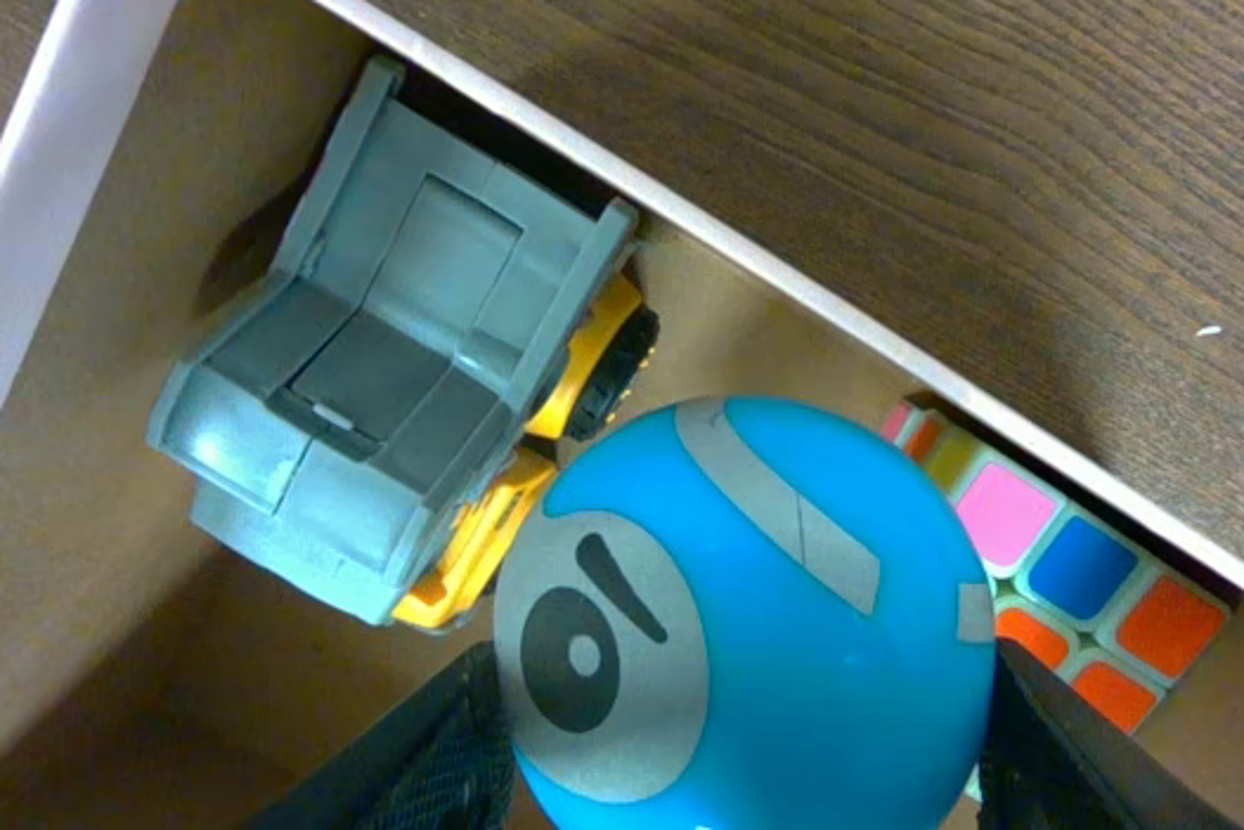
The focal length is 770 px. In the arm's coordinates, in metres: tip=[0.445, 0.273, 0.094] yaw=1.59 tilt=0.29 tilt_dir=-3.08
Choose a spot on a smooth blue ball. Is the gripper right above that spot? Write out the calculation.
Smooth blue ball: pixel (753, 568)
Where the gripper would land: (720, 683)
Gap right in the picture ~ 0.004 m
Gap up in the picture ~ 0.022 m
Picture right, in the arm's axes = (cos(yaw), sin(yaw)) = (cos(1.59), sin(1.59)) = (-0.019, 1.000)
Picture up, in the arm's axes = (-sin(yaw), cos(yaw)) = (-1.000, -0.019)
Move = gap right * picture right + gap up * picture up = 0.004 * (-0.019, 1.000) + 0.022 * (-1.000, -0.019) = (-0.022, 0.004) m
Target = tip + move = (0.445, 0.273) + (-0.022, 0.004) = (0.423, 0.277) m
Length of the move = sqrt((-0.022)**2 + 0.004**2) = 0.022 m
Lined up (within 0.02 m)? 0.022 >= 0.02, so no
